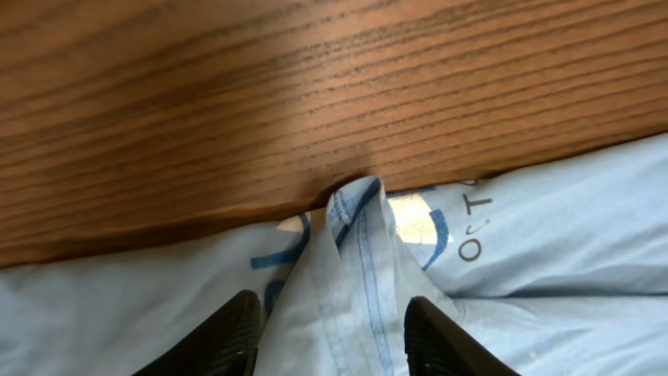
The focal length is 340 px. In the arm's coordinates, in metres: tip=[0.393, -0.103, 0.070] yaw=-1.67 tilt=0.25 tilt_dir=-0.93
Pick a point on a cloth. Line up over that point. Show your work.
Cloth: at (529, 247)
Going straight down, the gripper lands at: (304, 213)
Gap right in the picture ≈ 0.136 m
Gap up in the picture ≈ -0.030 m
Picture right, in the arm's axes = (cos(yaw), sin(yaw)) = (cos(-1.67), sin(-1.67)) = (-0.099, -0.995)
Picture up, in the arm's axes = (-sin(yaw), cos(yaw)) = (0.995, -0.099)
Move = gap right * picture right + gap up * picture up = 0.136 * (-0.099, -0.995) + (-0.030) * (0.995, -0.099) = (-0.043, -0.132) m
Target = tip + move = (0.393, -0.103) + (-0.043, -0.132) = (0.350, -0.235) m
Distance to move = sqrt((-0.043)^2 + (-0.132)^2) = 0.139 m
Lined up to begin with (within 0.02 m)? 0.139 >= 0.02, so no
